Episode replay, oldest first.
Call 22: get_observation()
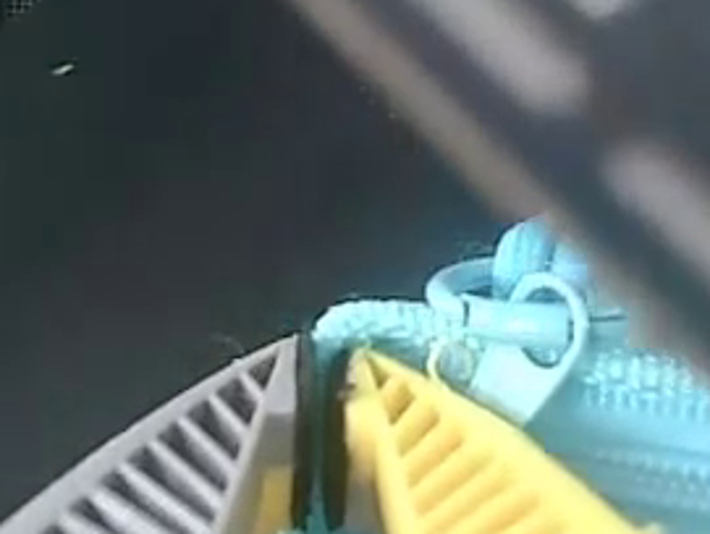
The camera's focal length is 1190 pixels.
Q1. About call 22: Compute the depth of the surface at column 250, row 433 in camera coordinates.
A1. 11.3 cm

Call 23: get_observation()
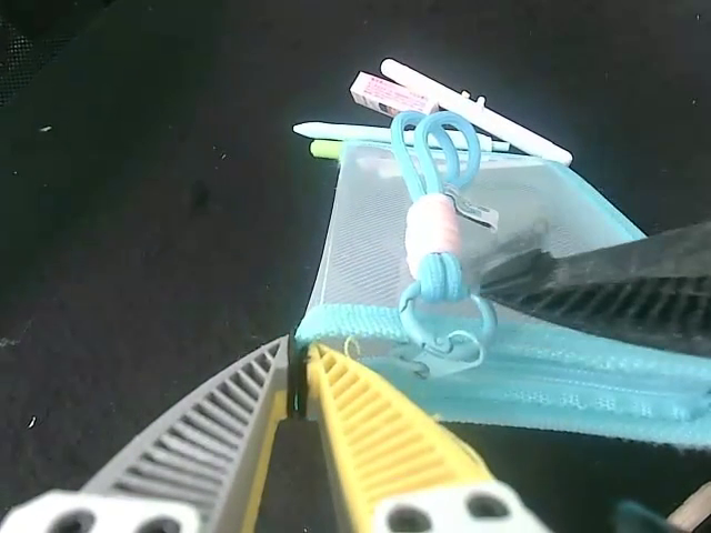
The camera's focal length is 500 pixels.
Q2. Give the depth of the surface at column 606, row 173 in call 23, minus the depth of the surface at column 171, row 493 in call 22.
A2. 19.8 cm

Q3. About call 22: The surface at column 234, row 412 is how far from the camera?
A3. 12.1 cm

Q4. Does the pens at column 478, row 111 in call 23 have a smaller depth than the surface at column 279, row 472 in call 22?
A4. no

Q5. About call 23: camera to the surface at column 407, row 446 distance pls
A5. 9.0 cm

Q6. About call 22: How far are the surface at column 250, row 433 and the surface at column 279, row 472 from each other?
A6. 0.6 cm

